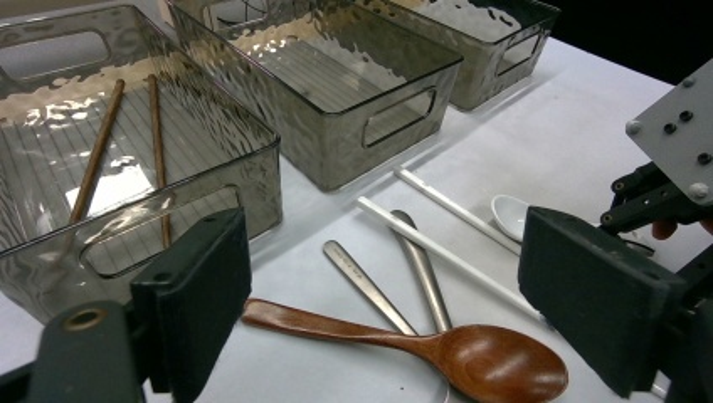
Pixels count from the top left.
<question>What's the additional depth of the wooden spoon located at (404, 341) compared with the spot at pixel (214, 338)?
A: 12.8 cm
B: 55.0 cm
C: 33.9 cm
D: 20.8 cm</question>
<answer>A</answer>
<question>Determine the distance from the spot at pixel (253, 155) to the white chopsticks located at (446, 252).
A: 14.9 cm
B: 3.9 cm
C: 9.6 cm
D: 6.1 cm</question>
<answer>A</answer>
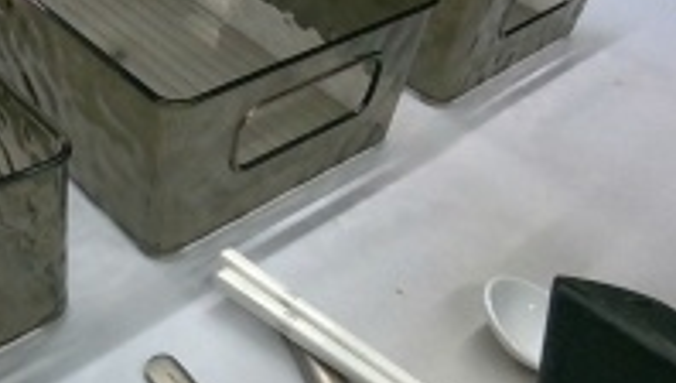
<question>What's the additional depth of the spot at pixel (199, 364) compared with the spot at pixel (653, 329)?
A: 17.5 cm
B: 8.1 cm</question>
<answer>A</answer>
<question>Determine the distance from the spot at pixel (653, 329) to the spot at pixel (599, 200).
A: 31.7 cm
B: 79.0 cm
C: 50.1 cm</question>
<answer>A</answer>
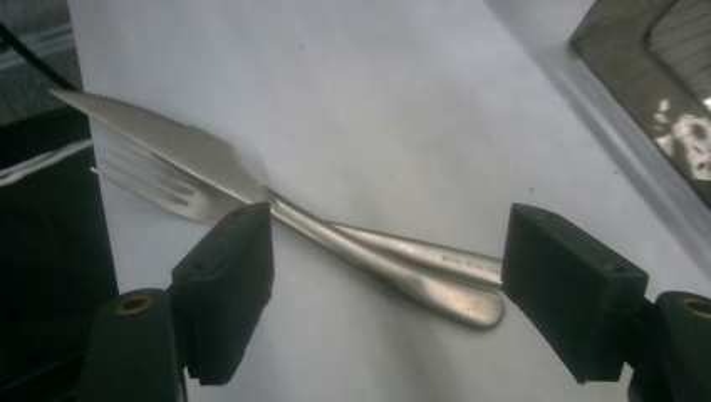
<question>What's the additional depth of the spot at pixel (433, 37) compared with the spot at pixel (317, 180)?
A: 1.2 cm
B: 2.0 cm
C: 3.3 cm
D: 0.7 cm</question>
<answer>C</answer>
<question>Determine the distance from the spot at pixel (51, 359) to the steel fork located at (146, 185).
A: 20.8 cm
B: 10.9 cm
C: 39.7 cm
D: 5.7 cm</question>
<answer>B</answer>
